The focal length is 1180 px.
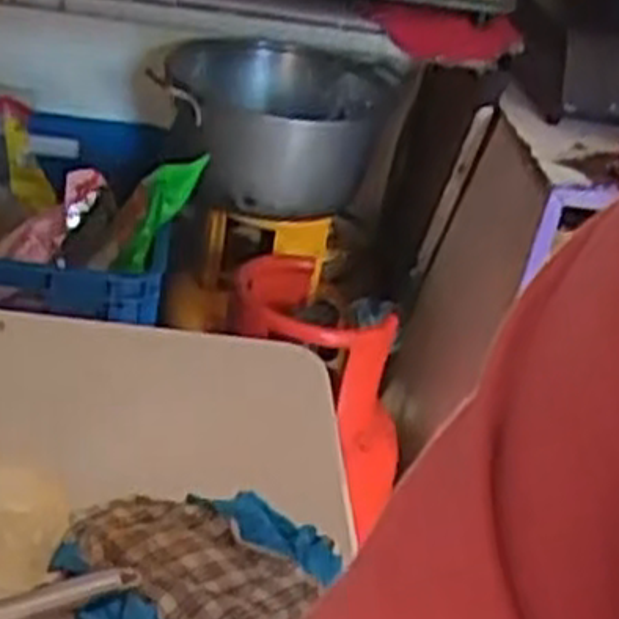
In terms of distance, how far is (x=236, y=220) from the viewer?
1.662 m

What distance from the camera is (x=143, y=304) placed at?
4.717ft

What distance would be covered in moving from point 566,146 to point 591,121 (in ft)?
0.154

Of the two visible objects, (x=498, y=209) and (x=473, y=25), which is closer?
(x=473, y=25)

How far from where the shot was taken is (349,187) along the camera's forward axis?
1.761m

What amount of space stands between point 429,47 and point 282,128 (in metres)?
0.275

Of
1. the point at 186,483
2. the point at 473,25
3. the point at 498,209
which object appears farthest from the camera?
the point at 498,209

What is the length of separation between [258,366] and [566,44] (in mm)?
603

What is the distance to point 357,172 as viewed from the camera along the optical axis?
172.7cm

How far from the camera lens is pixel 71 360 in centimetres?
93.6

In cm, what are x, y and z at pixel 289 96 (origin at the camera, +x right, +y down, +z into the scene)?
(-3.2, -33.1, 185.6)

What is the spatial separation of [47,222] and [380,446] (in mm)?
500

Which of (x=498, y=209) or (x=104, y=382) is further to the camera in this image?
(x=498, y=209)

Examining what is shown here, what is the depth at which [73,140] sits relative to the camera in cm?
185.8

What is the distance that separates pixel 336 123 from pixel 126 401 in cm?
67.9

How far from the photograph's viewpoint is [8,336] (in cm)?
92.0

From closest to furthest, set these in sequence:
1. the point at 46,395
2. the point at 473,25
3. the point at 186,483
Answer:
the point at 46,395, the point at 186,483, the point at 473,25

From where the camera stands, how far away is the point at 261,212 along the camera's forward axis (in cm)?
164.2

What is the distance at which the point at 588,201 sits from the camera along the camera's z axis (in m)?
1.249

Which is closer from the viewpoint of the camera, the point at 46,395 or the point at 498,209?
the point at 46,395

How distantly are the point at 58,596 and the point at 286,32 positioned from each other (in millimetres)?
868

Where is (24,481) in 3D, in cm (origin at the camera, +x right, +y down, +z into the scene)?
(-17.5, 10.5, 70.8)

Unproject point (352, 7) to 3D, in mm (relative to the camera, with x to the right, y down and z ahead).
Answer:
(47, -336, 1334)
